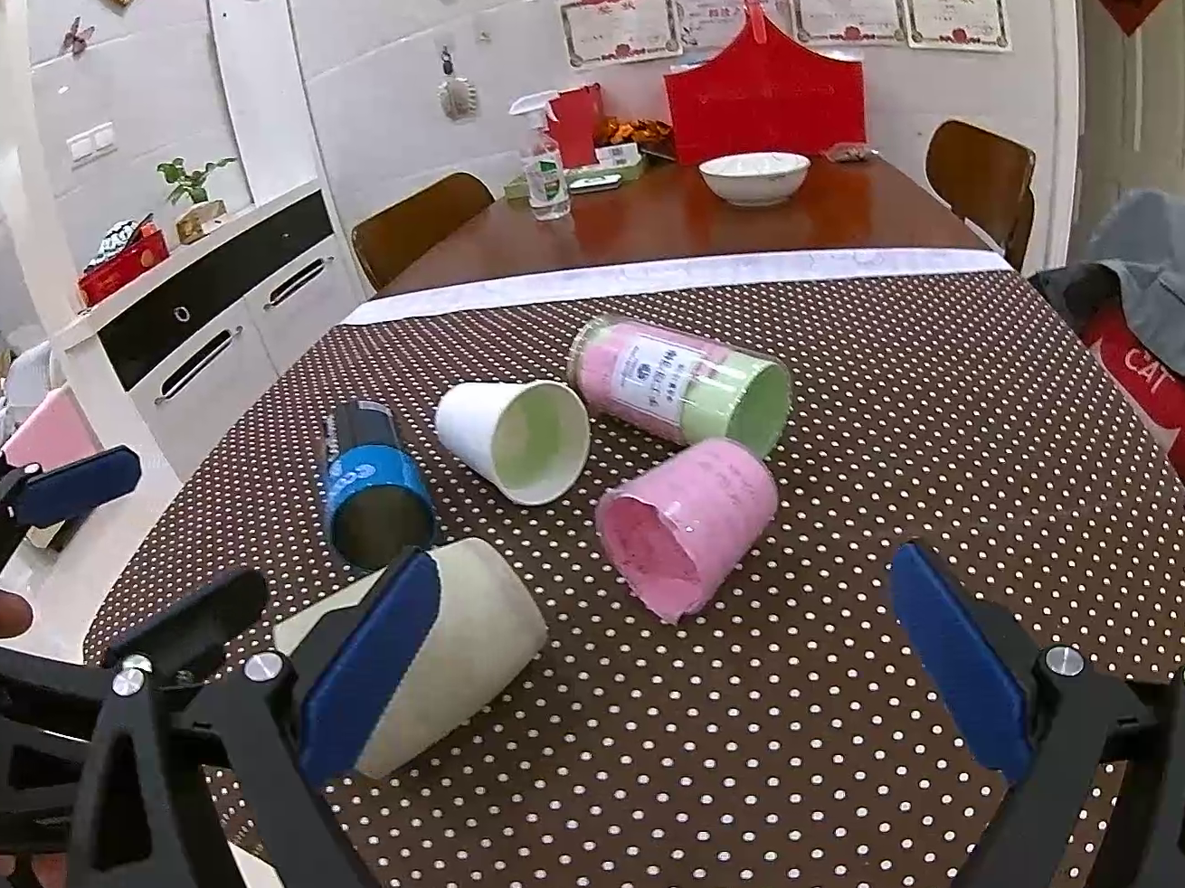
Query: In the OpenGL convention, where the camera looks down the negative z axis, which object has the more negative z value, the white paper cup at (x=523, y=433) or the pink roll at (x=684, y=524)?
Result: the white paper cup
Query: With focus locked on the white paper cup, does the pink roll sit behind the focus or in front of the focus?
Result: in front of the focus
